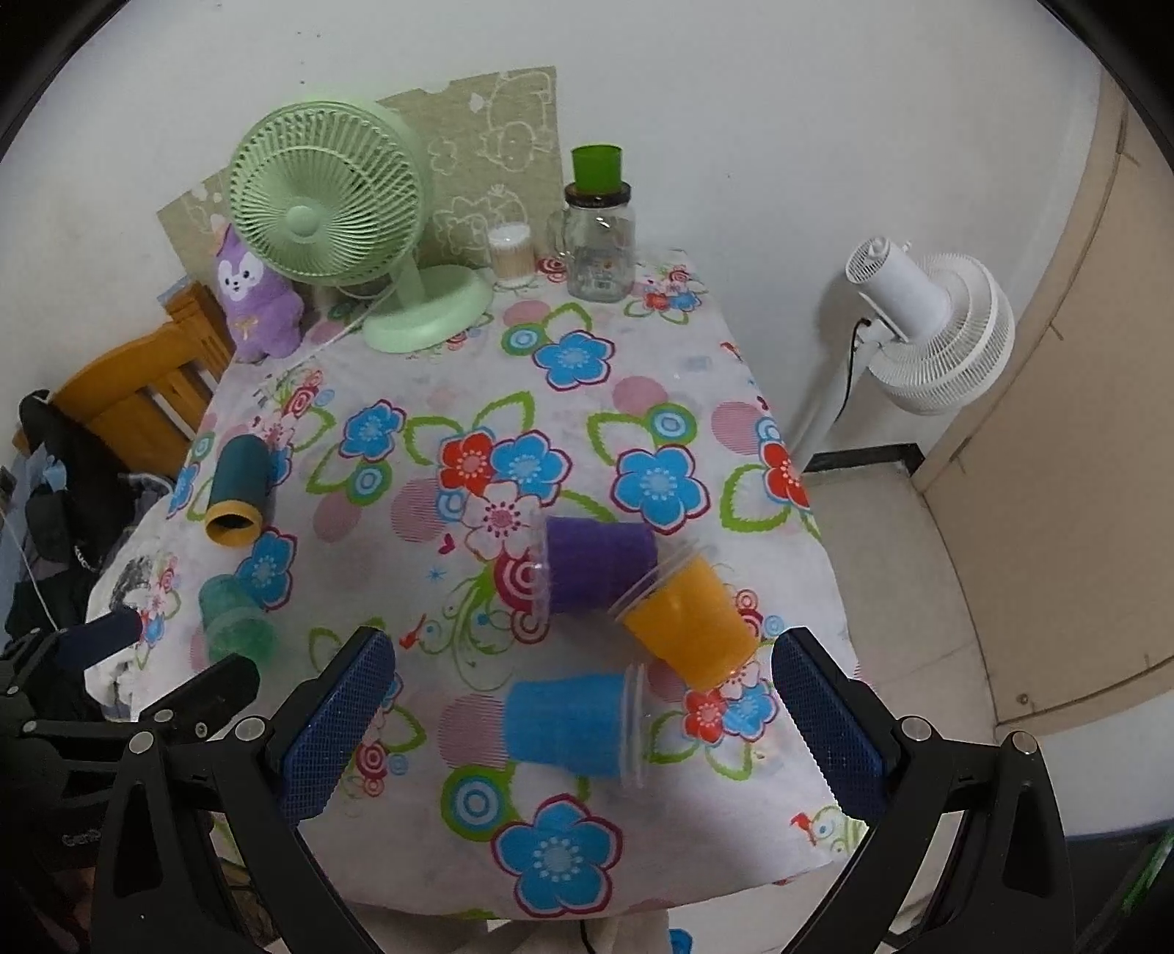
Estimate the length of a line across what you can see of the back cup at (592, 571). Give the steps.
Actual size ≈ 5.8 cm
Edge pixels: (589, 612), (597, 521)
Apparent size = √((597 - 589)² + (612 - 521)²) = 91 px
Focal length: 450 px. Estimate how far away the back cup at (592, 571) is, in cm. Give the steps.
Depth = focal length · actual size / apparent size = 450 · 5.8 / 91 = 28.7 cm
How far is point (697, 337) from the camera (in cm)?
46.6
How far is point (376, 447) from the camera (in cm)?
41.3
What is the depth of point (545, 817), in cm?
24.6
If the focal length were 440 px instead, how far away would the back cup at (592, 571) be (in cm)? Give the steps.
Depth = focal length · actual size / apparent size = 440 · 5.8 / 91 = 28.0 cm
